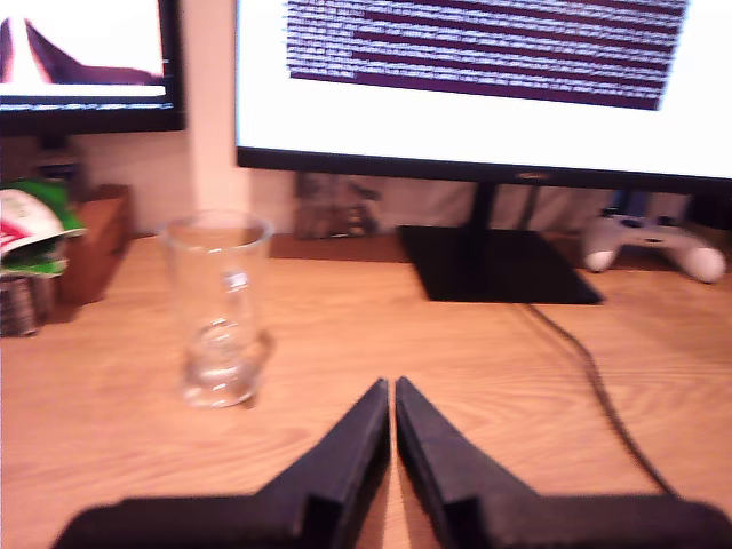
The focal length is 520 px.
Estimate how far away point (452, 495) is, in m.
0.077
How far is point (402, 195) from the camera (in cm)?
63.6
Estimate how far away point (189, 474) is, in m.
0.285
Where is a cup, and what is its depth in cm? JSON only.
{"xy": [212, 285], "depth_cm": 28.8}
